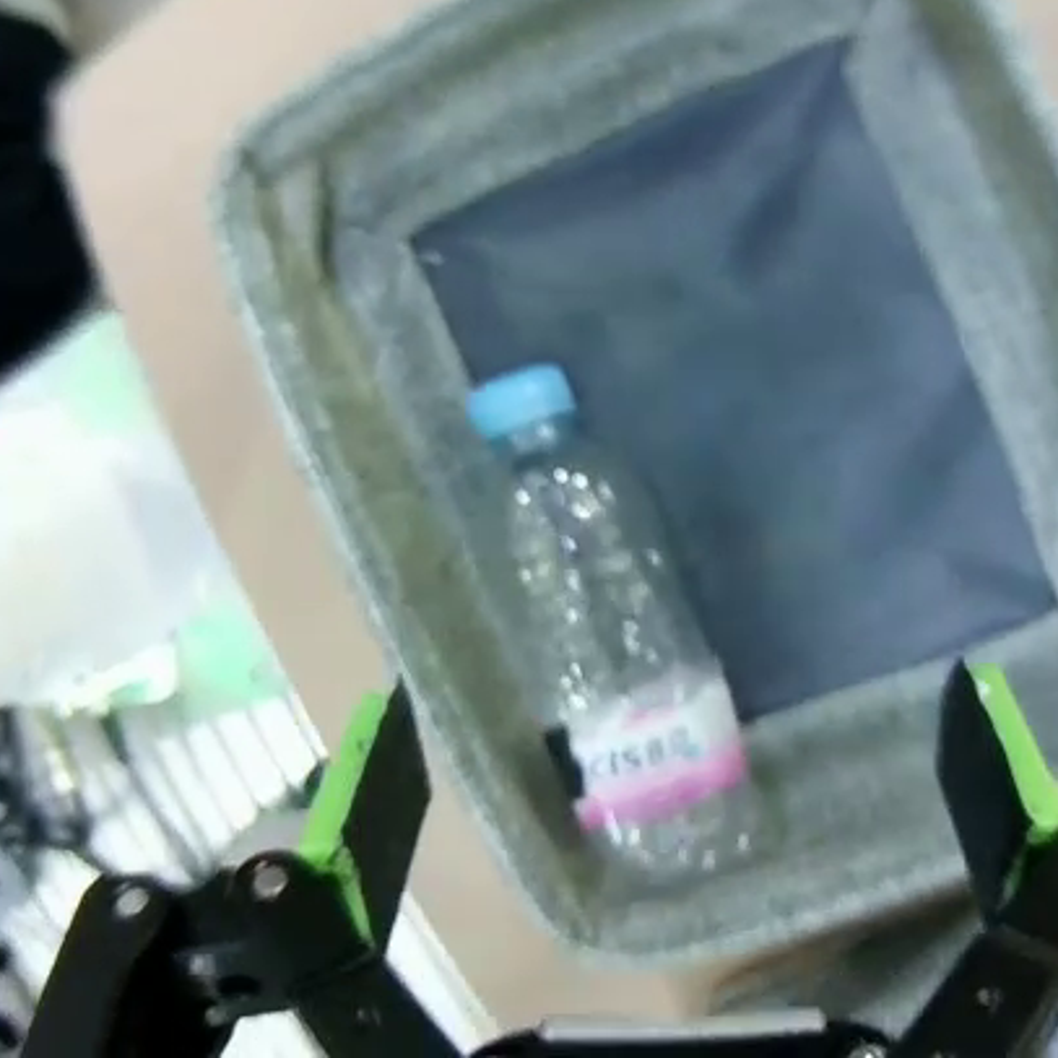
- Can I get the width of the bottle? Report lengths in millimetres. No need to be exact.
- About 48mm.
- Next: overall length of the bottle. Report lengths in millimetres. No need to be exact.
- Around 168mm, longest side.
